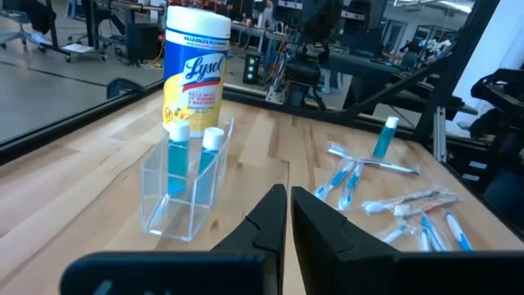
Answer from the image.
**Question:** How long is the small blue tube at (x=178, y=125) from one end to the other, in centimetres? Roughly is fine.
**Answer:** About 9 centimeters

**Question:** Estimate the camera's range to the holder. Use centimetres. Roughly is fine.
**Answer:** About 31 centimeters

